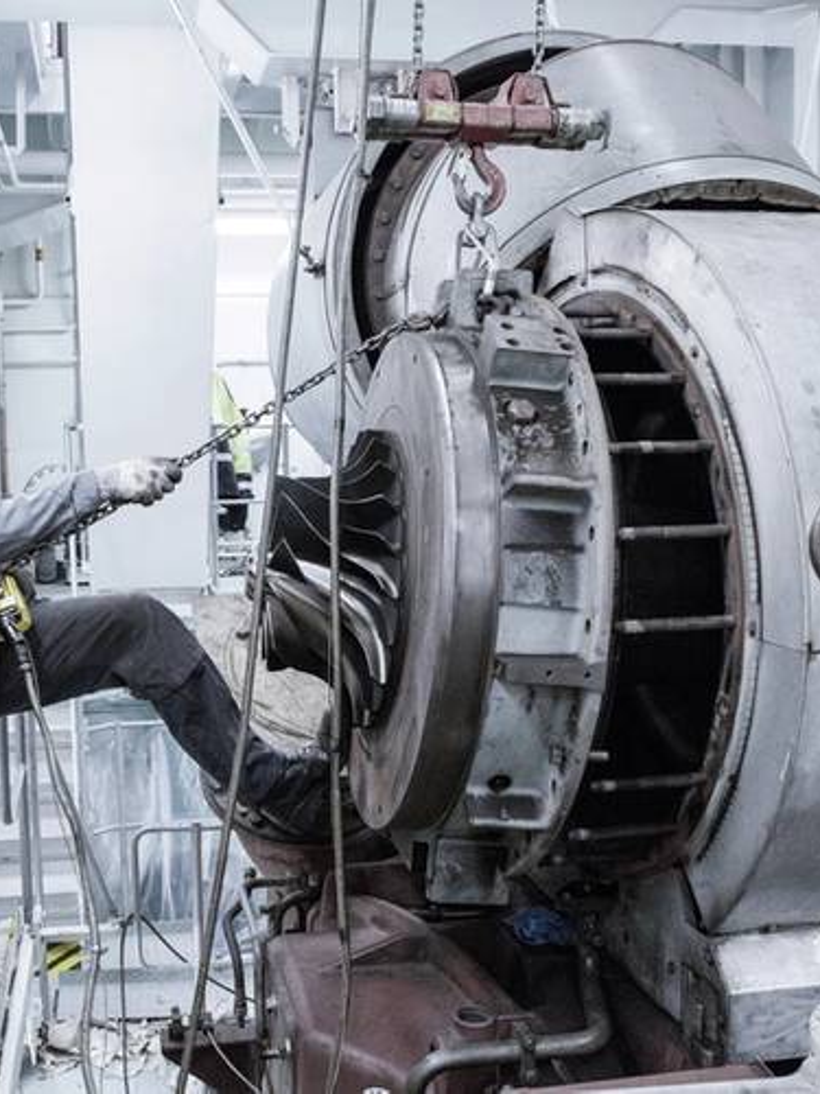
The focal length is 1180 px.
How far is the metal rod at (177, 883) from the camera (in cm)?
261.1
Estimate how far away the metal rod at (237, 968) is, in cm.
196.1
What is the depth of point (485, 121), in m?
1.29
